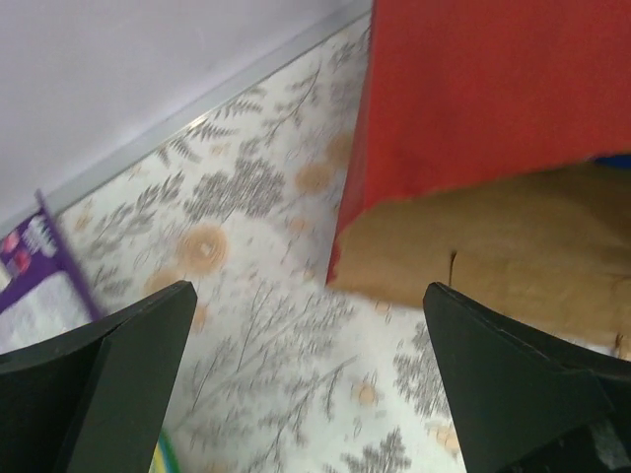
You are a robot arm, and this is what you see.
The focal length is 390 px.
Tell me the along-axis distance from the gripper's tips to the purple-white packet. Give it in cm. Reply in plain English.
Measured along the approach axis, the fingertips are short of the purple-white packet by 5.8 cm.
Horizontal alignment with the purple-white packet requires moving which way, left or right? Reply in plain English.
With the gripper as reference, the purple-white packet sits to the left.
